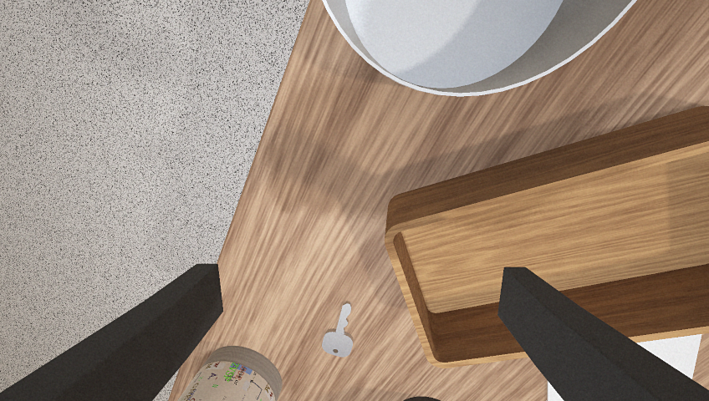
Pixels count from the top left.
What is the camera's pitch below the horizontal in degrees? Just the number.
68
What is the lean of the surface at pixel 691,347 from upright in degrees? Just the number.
90
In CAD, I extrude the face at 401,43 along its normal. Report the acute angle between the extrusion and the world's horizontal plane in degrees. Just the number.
90
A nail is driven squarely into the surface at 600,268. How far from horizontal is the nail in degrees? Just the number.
90
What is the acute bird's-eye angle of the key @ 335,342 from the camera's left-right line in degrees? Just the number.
77
